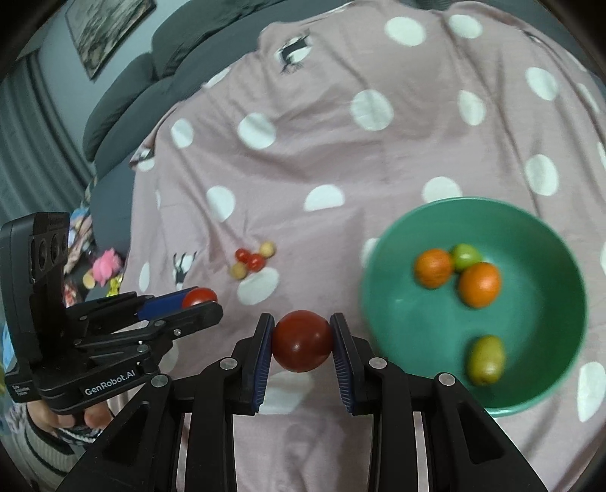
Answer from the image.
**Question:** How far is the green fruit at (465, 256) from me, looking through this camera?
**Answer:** Approx. 20.2 cm.

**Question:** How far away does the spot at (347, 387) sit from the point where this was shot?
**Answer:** Approx. 7.6 cm.

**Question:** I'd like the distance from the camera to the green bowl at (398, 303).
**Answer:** Approx. 22.4 cm.

